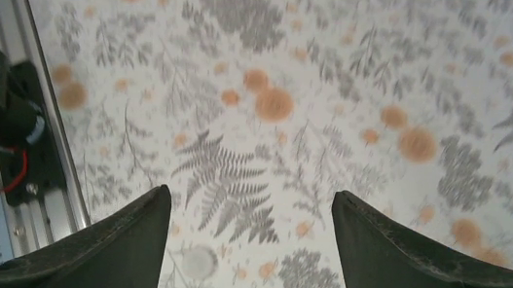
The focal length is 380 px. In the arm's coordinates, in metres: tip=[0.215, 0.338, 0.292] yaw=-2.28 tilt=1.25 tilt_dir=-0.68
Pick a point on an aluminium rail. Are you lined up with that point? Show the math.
Aluminium rail: pixel (57, 211)
Where the gripper would land if it went straight down: (277, 263)
Offset right in the image: about -0.259 m
Offset up in the image: about 0.058 m
Image right, in the arm's axes = (cos(yaw), sin(yaw)) = (cos(-2.28), sin(-2.28)) = (-0.651, -0.759)
Image up, in the arm's axes = (-sin(yaw), cos(yaw)) = (0.759, -0.651)
Move = offset right * image right + offset up * image up = -0.259 * (-0.651, -0.759) + 0.058 * (0.759, -0.651) = (0.213, 0.159) m
Goal = tip + move = (0.215, 0.338) + (0.213, 0.159) = (0.428, 0.497) m
Length of the move = sqrt(0.213^2 + 0.159^2) = 0.266 m
Lined up (within 0.02 m)? 0.266 >= 0.02, so no
